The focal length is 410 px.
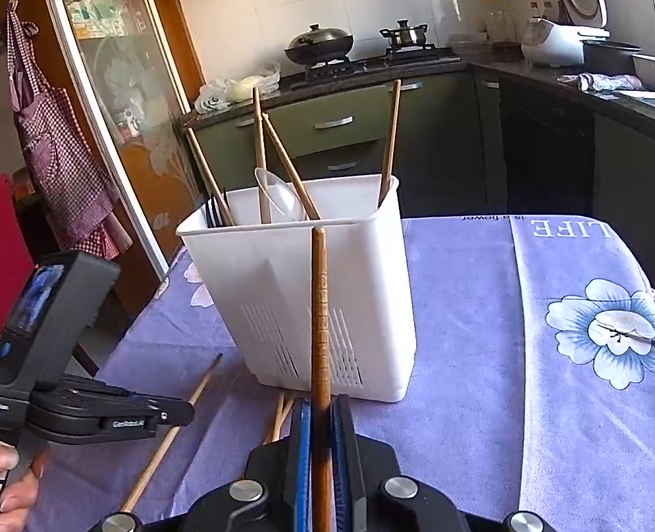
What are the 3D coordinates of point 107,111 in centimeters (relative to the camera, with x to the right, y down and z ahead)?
(-72.5, -54.1, 115.3)

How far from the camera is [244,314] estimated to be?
0.942ft

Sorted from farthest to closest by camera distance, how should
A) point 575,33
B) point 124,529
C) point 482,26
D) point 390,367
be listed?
point 482,26, point 575,33, point 390,367, point 124,529

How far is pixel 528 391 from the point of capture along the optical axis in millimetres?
267

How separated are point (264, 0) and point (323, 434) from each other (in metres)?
2.274

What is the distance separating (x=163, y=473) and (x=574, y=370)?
34.1 centimetres

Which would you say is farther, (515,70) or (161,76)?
(161,76)

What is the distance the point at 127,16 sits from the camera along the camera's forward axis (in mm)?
1299

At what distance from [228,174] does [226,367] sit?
1525mm

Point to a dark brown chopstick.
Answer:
(319, 341)

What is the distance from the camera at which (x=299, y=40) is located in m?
1.637

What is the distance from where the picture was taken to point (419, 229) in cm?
50.8

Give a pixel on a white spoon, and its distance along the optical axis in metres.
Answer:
[278, 196], 0.284 metres

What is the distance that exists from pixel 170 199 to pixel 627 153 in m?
1.500

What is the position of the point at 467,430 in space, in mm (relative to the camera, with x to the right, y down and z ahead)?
(100, 113, 256)

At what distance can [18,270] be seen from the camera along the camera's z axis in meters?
1.044

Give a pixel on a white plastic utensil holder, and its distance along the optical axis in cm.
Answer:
[370,297], 23.5 cm

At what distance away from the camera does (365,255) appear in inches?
8.61

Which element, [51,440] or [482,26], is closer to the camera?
[51,440]

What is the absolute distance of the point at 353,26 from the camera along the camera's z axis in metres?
1.895
